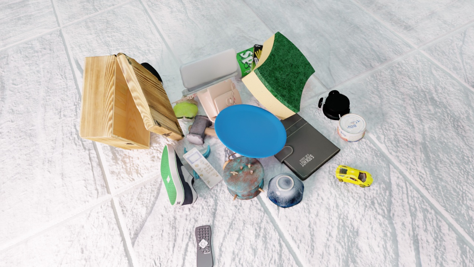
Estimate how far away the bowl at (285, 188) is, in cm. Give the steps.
Endpoints: (267, 190), (303, 190)
True span ≈ 10.6 cm
Apparent span = 303 − 267 = 36 px
Focal length ≈ 340 px
Depth = focal length × true span ÷ apparent span = 340 × 10.6 ÷ 36 = 100.1 cm
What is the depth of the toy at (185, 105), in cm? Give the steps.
Endpoints: (172, 107), (198, 107)
True span ≈ 9.0 cm
Apparent span = 198 − 172 = 26 px
Depth = focal length × true span ÷ apparent span = 340 × 9.0 ÷ 26 = 117.7 cm
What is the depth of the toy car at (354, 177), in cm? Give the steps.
Endpoints: (335, 171), (372, 181)
True span ≈ 11.3 cm
Apparent span = √((372 − 335)² + (181 − 171)²) = 38 px
Depth = focal length × true span ÷ apparent span = 340 × 11.3 ÷ 38 = 101.1 cm
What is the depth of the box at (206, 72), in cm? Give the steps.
Endpoints: (182, 81), (237, 62)
True span ≈ 20.2 cm
Apparent span = √((237 − 182)² + (81 − 62)²) = 58 px
Depth = focal length × true span ÷ apparent span = 340 × 20.2 ÷ 58 = 118.4 cm
